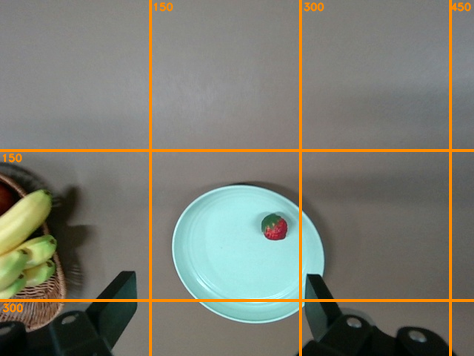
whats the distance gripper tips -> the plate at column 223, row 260 24.4 centimeters from the fingertips.
